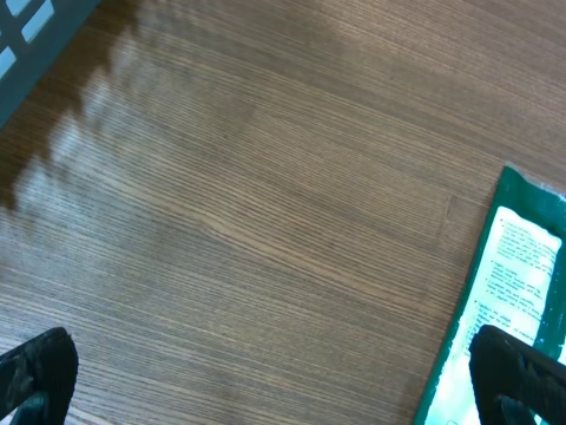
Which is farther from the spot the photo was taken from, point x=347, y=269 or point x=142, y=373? Comparing point x=142, y=373 and point x=347, y=269, the more distant object is point x=347, y=269.
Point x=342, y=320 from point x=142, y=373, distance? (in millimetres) Point x=342, y=320 and point x=142, y=373 are 129 millimeters apart.
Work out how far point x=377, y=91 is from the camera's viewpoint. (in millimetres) The depth of point x=377, y=91 is 303 millimeters.
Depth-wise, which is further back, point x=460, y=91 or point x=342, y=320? In terms of distance to the camera, between point x=460, y=91 and point x=342, y=320 the larger belongs to point x=460, y=91.
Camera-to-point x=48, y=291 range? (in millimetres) In camera coordinates, point x=48, y=291 has a depth of 223 millimeters.
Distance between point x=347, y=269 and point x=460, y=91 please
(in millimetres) distance from point x=347, y=269 to point x=460, y=91 is roughly 183 millimeters
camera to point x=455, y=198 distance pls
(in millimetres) From the viewpoint of this photo, point x=455, y=198 is 294 millimeters away.
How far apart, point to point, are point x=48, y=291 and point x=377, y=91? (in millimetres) The estimated distance from point x=377, y=91 to point x=48, y=291 is 268 millimeters.
